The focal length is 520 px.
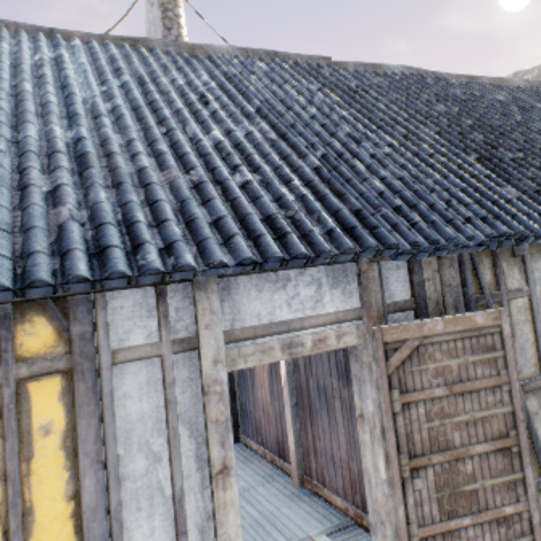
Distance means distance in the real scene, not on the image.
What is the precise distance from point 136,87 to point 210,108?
0.83 meters

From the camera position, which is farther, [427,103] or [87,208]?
[427,103]

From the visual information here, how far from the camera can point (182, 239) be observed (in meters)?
3.23

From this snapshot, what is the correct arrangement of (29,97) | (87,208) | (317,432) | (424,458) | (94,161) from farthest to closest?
(317,432) → (29,97) → (424,458) → (94,161) → (87,208)

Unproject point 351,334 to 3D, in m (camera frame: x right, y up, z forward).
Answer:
(0.67, -0.49, 4.17)

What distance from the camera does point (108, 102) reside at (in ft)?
15.8

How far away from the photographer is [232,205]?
370cm

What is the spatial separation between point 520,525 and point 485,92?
257 inches

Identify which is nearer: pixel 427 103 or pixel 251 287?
pixel 251 287

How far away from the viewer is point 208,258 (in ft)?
10.2

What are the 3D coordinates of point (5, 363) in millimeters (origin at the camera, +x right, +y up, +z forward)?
(-1521, -512, 3217)

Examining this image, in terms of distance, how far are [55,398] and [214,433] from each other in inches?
40.5

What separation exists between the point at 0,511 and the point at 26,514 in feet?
0.45

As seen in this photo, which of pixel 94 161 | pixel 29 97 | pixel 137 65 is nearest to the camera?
pixel 94 161

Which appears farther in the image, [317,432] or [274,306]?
[317,432]

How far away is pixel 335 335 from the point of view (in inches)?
162

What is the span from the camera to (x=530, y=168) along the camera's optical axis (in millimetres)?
5492

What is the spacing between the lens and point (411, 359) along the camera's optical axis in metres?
4.17

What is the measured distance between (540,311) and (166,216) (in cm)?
388

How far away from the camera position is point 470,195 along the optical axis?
453cm

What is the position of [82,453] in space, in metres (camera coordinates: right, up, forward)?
(-1.11, -1.07, 3.37)

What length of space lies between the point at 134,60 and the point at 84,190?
118 inches

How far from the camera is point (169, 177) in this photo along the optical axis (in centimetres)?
382
